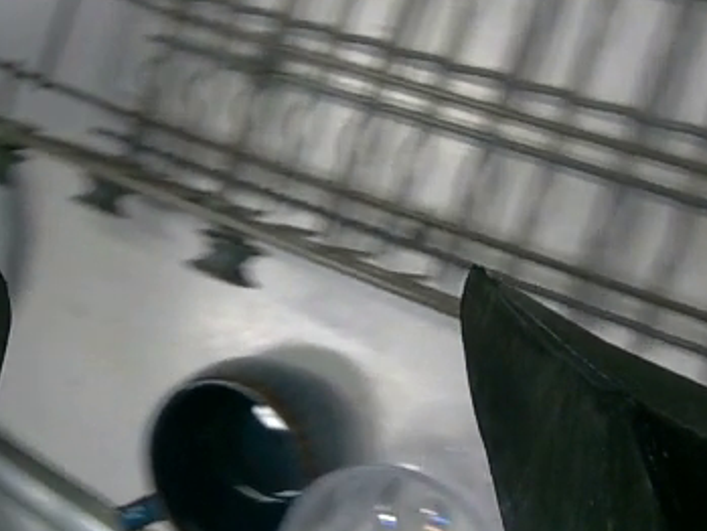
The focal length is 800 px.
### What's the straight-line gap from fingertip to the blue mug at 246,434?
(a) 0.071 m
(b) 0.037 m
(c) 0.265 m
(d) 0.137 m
c

